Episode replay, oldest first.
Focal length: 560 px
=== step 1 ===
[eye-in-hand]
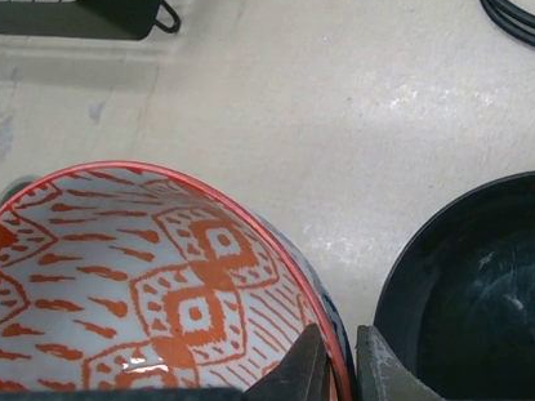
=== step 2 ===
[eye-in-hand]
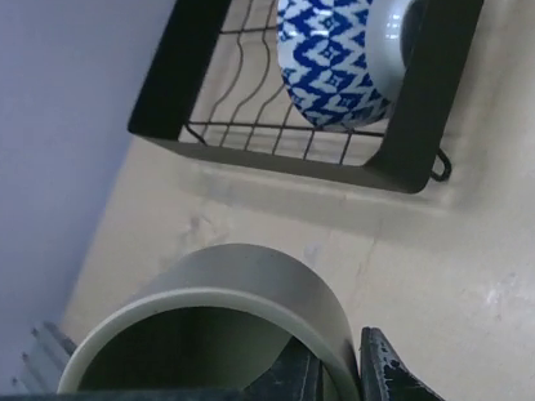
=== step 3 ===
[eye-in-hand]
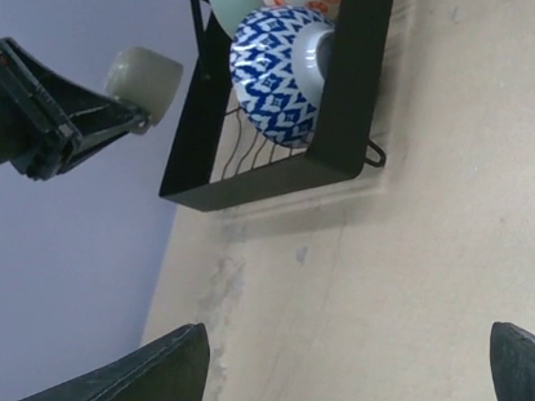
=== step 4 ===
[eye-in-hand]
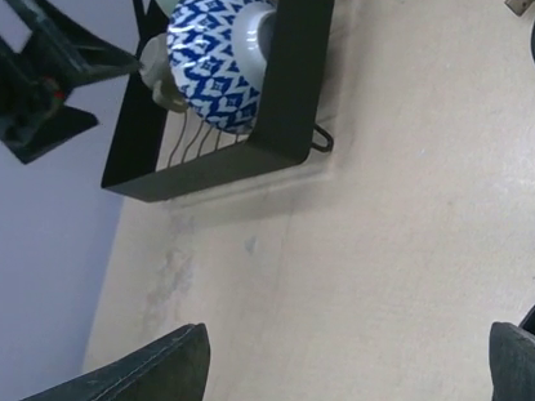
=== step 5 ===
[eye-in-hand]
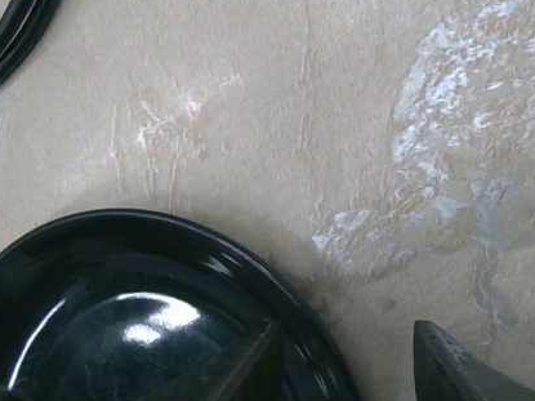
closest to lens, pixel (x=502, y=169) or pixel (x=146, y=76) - pixel (x=502, y=169)
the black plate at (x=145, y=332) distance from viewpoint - 0.19 m
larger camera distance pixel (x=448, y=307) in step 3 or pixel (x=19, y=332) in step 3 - pixel (x=19, y=332) in step 3
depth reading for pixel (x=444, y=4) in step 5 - 0.15 m
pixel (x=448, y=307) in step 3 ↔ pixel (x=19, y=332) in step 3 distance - 0.57 m
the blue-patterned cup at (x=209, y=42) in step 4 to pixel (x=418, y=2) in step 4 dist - 0.15 m
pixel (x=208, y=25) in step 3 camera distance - 0.68 m
